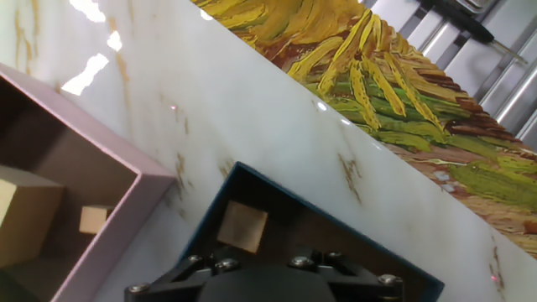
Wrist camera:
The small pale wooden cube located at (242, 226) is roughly 3cm across.
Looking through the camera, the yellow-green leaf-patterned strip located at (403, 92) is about 31cm away.
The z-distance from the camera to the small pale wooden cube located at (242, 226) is 28cm.
